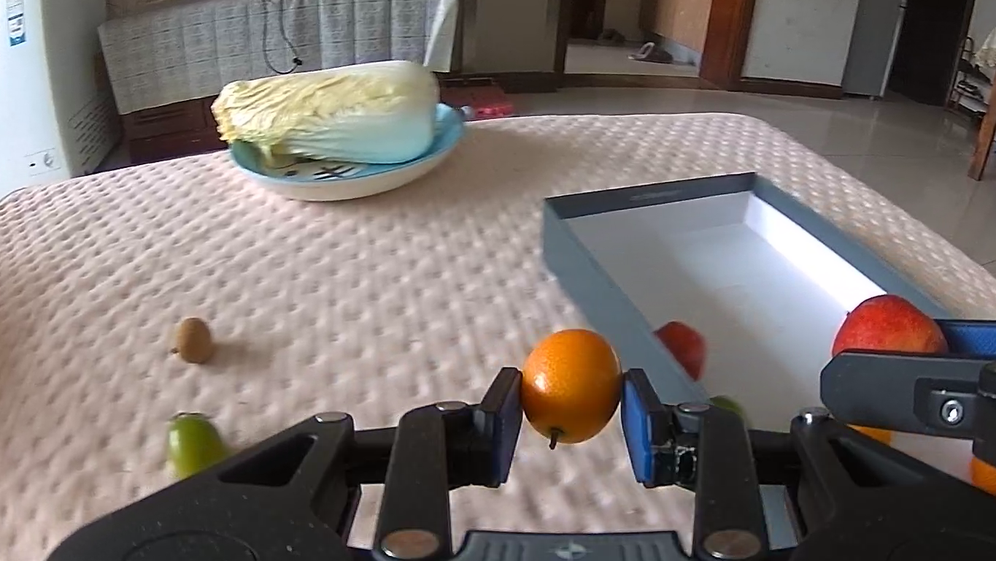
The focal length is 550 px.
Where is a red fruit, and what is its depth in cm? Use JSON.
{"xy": [693, 345], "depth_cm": 24.7}
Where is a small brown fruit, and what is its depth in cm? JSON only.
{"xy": [191, 342], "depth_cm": 22.5}
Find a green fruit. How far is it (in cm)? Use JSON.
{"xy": [195, 440], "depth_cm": 17.1}
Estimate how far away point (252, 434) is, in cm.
20.4
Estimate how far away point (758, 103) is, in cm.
258.7
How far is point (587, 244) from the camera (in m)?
0.341
